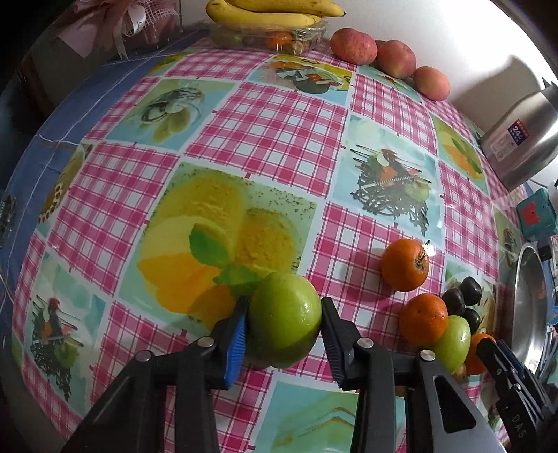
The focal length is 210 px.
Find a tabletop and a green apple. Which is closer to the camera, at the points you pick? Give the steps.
Tabletop: at (265, 125), depth ≈ 16.7 cm
Green apple: at (285, 319), depth ≈ 9.1 cm
Comparison: 9.1 < 16.7
Answer: green apple
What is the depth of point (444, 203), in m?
0.169
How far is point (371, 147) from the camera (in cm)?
17.5
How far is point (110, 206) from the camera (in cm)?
13.1
